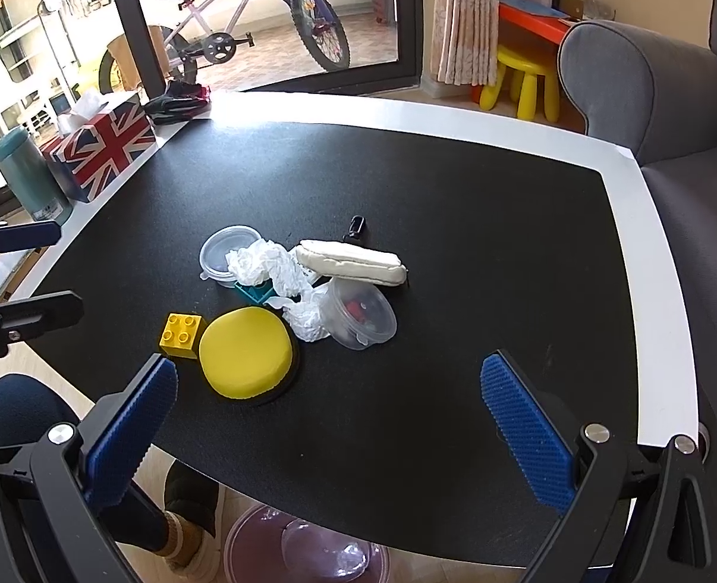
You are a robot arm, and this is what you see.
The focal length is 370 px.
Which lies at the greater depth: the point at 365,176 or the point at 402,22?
The point at 402,22

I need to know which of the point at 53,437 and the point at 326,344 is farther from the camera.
The point at 326,344

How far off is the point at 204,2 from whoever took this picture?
111.7 cm

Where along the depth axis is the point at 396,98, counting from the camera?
140.7 cm

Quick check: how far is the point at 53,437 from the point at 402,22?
163.0 cm

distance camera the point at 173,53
121.5 cm

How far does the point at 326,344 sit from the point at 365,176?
21.0 cm

